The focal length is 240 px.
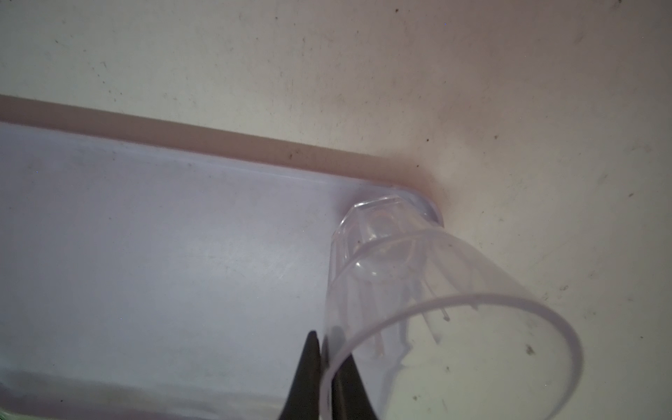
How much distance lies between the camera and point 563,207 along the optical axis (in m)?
0.16

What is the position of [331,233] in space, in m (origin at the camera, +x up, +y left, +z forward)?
(-0.016, -0.006, 0.170)

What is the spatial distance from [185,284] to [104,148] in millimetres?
104

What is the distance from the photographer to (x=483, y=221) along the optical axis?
169 millimetres

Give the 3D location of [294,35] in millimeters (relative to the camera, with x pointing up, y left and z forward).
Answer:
(91, 16, 132)

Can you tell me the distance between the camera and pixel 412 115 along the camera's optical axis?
0.14 m

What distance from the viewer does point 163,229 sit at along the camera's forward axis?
0.558 ft

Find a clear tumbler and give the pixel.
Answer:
(436, 291)

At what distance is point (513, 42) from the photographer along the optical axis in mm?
132

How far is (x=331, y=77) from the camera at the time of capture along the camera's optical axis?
13.8 cm

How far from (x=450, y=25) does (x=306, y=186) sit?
118mm

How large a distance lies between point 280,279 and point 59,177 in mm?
163

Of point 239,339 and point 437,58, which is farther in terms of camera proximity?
point 239,339

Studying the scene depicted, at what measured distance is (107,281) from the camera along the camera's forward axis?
18.7 cm

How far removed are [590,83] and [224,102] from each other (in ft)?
0.71

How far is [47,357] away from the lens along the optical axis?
0.22 metres

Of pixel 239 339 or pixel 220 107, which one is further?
pixel 239 339

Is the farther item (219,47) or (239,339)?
(239,339)
